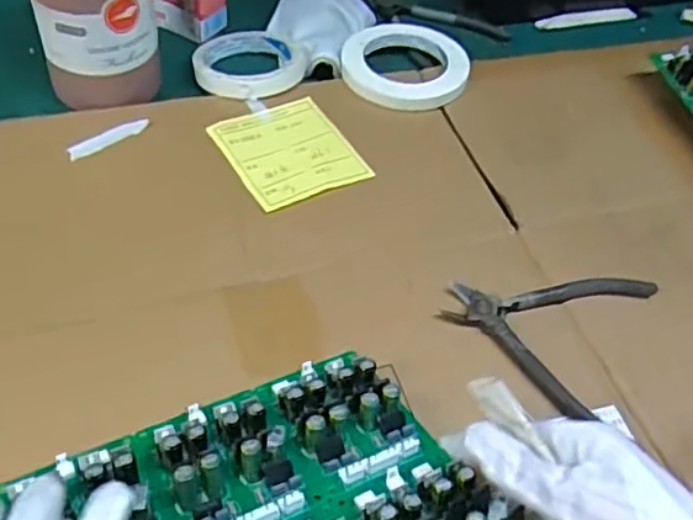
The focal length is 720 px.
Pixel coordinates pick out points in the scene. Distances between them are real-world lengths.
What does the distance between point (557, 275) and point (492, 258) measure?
0.047m

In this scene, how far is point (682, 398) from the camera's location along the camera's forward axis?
18.00 inches

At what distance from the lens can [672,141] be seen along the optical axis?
0.618 m

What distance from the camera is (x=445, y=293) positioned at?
0.489 metres

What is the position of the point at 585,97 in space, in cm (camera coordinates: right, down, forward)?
(21.3, -14.5, 64.6)

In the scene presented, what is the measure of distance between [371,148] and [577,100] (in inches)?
8.01

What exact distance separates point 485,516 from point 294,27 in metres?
0.481

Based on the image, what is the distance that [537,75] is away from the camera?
0.666 m

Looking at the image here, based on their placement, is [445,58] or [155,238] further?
[445,58]

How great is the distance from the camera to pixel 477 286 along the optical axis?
50.2 cm

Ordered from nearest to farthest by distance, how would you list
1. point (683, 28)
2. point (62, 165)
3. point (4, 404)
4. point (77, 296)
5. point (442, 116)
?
point (4, 404) → point (77, 296) → point (62, 165) → point (442, 116) → point (683, 28)

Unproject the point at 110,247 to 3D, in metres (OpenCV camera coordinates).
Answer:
(-0.164, -0.009, 0.502)

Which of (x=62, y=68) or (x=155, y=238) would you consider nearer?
(x=155, y=238)

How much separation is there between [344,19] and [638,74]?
0.899 ft

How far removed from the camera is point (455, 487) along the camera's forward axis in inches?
13.71

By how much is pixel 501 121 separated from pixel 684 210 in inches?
6.44

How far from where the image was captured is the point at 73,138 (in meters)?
0.549

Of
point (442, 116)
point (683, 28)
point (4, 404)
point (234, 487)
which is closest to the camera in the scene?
point (234, 487)

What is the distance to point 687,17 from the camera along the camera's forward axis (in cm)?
77.2

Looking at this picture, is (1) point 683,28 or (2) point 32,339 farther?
(1) point 683,28

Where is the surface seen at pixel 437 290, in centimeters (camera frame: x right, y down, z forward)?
(6.2, 2.1, 49.3)

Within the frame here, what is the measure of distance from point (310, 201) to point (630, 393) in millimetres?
254

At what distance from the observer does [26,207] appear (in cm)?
50.7
